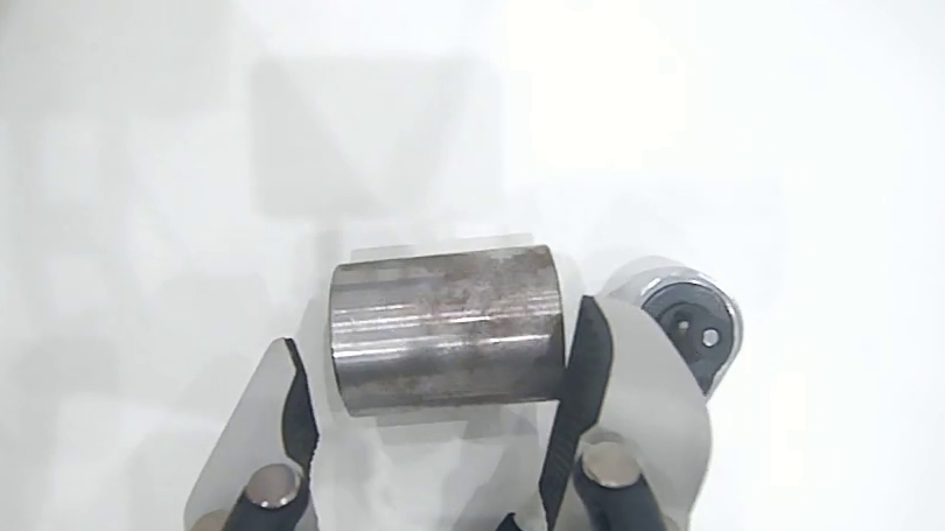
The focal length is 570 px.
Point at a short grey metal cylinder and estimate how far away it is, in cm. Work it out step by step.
Location: (448, 328)
Edge pixels: (330, 340), (562, 320)
Size in the image = sqrt((562 - 330)^2 + (340 - 320)^2) = 233 px
Real size: about 5.0 cm
Distance from the camera = focal length * real size / size in the image = 570 * 5.0 / 233 = 12.2 cm
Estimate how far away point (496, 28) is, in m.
0.143
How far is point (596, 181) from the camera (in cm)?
14.9
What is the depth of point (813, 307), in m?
0.153
